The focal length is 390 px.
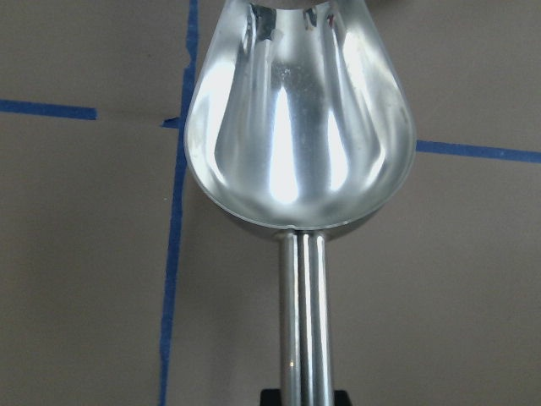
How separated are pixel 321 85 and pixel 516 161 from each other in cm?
27.7

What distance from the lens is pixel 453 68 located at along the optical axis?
346mm

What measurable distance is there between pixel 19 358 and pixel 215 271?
178 mm

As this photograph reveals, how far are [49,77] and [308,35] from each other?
0.242 metres

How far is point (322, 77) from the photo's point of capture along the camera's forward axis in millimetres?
170

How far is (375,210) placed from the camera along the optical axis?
141 mm

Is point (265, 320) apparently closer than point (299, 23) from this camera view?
No

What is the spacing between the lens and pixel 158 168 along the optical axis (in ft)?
1.078

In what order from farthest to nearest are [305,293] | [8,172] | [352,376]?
[352,376] → [8,172] → [305,293]

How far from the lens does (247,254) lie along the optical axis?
339mm

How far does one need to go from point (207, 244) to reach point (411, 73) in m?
0.232

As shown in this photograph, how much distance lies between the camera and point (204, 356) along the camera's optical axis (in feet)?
1.115

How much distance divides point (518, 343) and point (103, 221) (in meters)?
0.394

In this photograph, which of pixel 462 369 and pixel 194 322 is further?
pixel 462 369

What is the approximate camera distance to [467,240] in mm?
357

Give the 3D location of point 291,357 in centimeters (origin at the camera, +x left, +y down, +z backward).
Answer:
(-0.6, 4.4, -11.1)

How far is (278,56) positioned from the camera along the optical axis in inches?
6.92

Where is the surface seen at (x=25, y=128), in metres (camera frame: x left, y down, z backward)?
(0.200, -0.059, -0.317)

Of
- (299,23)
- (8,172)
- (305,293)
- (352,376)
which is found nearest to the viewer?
(305,293)

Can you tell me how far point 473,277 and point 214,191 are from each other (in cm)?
30.6

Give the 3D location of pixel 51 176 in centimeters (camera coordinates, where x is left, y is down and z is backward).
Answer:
(18.1, -2.1, -32.1)

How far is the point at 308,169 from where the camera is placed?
15.0 centimetres
